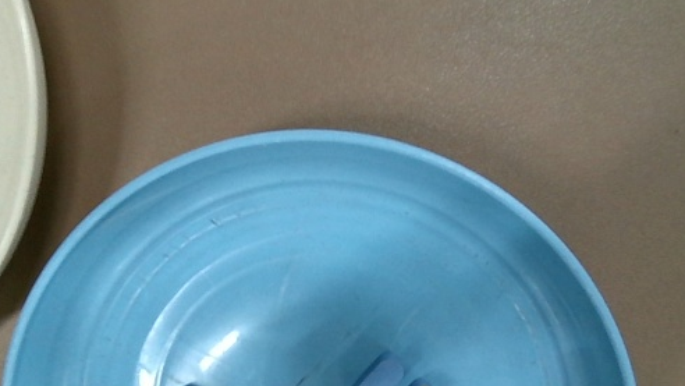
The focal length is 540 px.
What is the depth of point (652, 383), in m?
0.185
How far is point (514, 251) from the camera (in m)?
0.165
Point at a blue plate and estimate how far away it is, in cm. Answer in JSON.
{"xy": [265, 264], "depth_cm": 18.0}
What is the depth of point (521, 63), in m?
0.172
